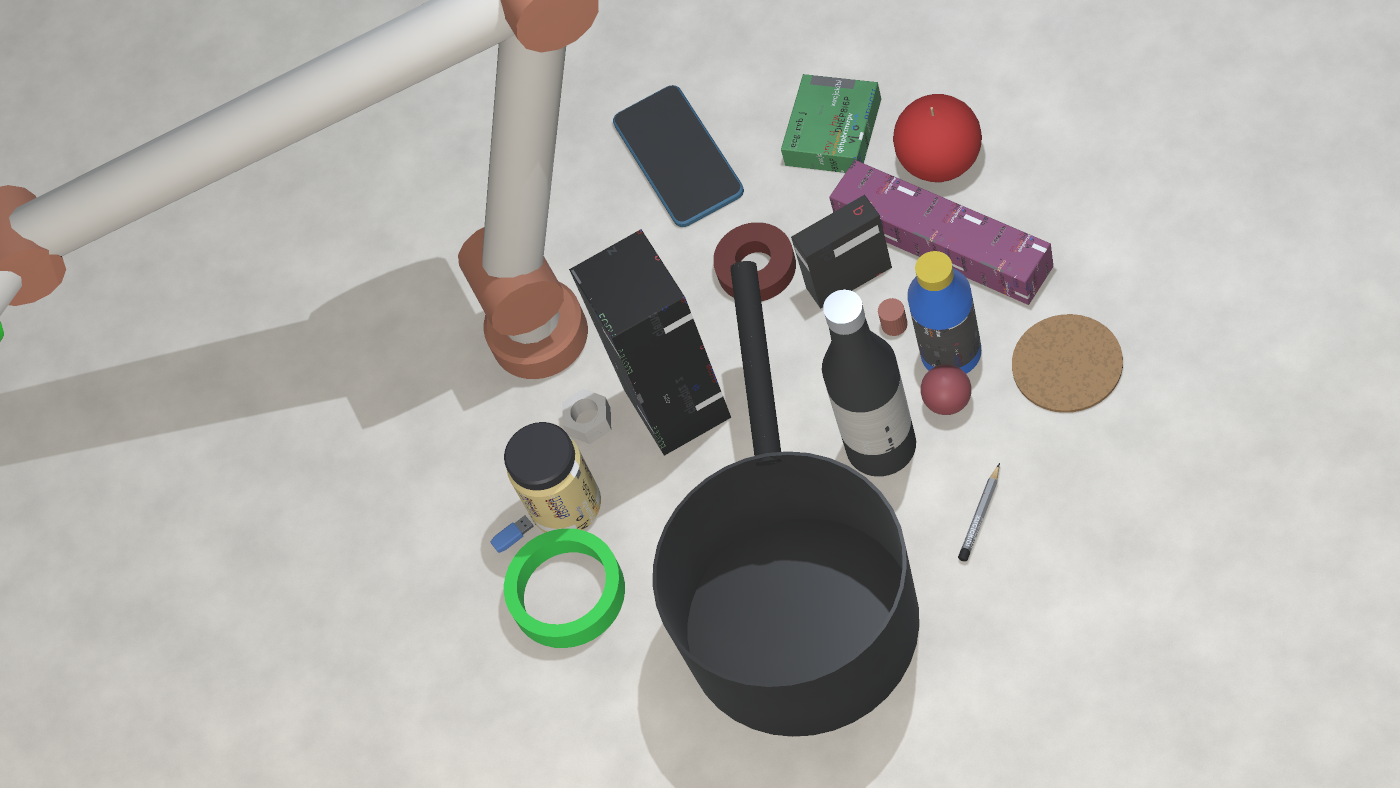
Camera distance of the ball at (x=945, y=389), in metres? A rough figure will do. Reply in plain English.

The estimated depth of the ball at (x=945, y=389) from the camera is 2.0 meters.

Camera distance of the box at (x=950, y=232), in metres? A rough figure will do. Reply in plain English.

The estimated depth of the box at (x=950, y=232) from the camera is 2.1 meters.

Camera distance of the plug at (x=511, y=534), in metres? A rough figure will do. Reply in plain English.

The estimated depth of the plug at (x=511, y=534) from the camera is 2.1 meters.

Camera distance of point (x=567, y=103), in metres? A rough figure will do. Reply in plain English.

The estimated depth of point (x=567, y=103) from the camera is 2.3 meters.

